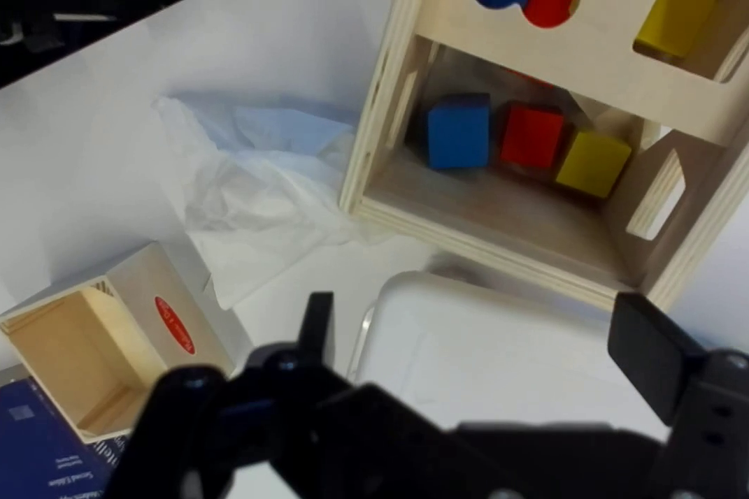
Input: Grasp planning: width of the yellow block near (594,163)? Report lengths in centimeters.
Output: 3 cm
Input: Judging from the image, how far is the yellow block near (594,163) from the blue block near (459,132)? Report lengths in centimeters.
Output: 8 cm
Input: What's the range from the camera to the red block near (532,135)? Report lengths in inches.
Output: 11 in
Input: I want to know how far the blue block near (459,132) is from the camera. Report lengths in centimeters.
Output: 26 cm
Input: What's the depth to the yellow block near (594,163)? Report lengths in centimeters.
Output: 28 cm
